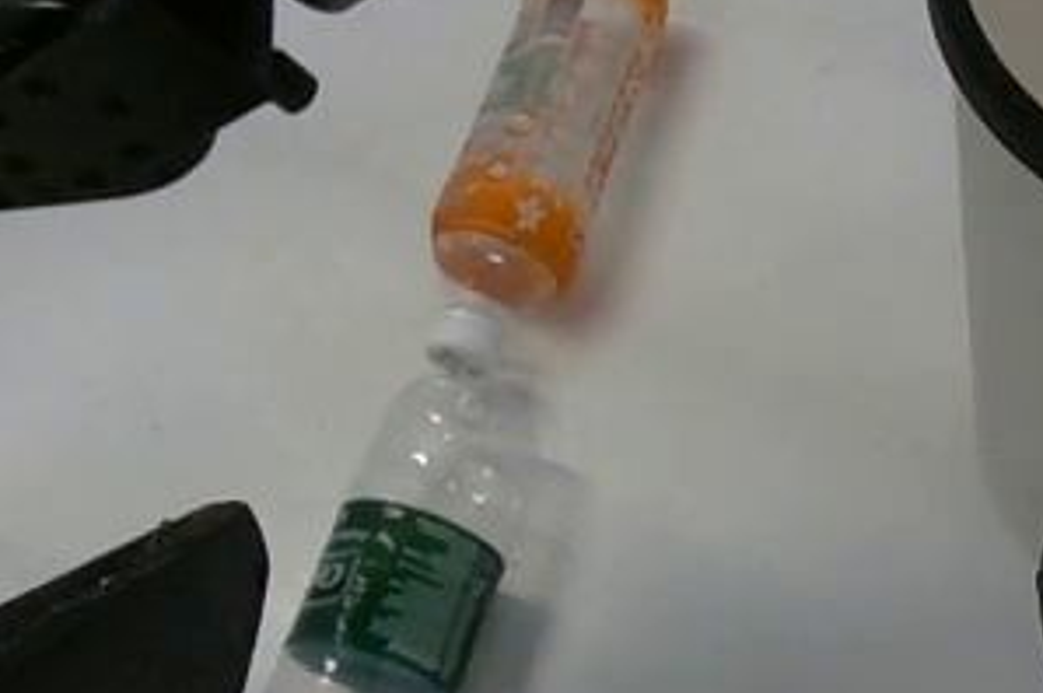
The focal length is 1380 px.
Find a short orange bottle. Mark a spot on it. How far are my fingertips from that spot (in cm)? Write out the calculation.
Where the fingertips would meet: at (645, 541), depth ≈ 14.9 cm
Short orange bottle: at (516, 208), depth ≈ 55.1 cm
Forward = object depth − fingertip depth = 55.1 − 14.9 = 40.2 cm
Right of the fingertips ≈ -6.8 cm
Down from the fingertips ≈ -8.2 cm
Distance = √(forward² + right² + down²) = √(40.2² + (-6.8)² + (-8.2)²) = 41.6 cm
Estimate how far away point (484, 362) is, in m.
0.550
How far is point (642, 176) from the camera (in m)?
0.626
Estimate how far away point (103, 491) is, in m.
0.581
